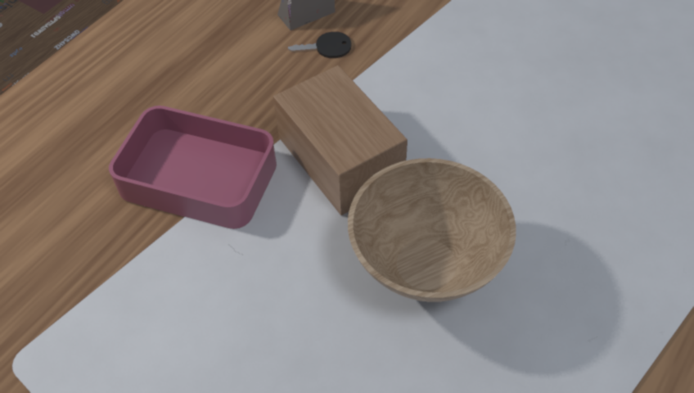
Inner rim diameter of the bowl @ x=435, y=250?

0.09 meters

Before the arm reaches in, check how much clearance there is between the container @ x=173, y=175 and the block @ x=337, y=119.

0.01 meters

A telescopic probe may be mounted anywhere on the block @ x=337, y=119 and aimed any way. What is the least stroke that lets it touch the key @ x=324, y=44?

0.05 meters

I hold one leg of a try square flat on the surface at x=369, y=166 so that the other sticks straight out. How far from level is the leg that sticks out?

0 degrees

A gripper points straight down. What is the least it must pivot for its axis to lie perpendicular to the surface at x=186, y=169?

0 degrees

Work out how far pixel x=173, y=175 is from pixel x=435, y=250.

0.19 meters

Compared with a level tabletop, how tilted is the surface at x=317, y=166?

90 degrees

